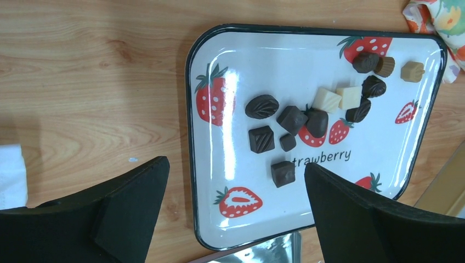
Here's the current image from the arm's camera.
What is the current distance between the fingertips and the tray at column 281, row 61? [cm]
15.0 centimetres
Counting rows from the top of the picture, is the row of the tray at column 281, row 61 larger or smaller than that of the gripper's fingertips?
smaller
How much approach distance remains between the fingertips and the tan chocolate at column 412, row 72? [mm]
181 millimetres
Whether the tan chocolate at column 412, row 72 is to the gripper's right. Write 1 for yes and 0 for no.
1
